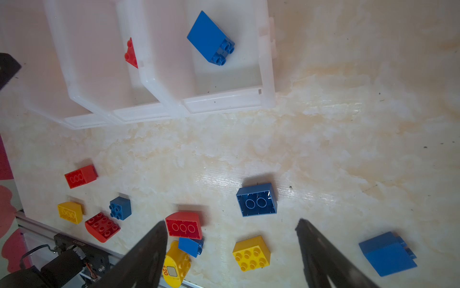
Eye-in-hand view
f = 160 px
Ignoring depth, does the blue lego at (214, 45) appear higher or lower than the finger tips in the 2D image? Higher.
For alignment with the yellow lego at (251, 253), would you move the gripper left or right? Right.
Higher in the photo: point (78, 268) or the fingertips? The fingertips.
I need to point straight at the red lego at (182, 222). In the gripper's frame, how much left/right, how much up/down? 7.9 cm to the left; 14.8 cm down.
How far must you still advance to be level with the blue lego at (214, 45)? About 14.0 cm.
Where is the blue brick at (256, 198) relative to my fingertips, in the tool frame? 3.5 cm to the right; 7.7 cm down; 9.8 cm forward.
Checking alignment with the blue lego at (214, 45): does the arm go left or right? Left.
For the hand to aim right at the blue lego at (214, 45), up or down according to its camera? Up.
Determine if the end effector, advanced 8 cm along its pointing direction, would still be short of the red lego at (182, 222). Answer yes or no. Yes.
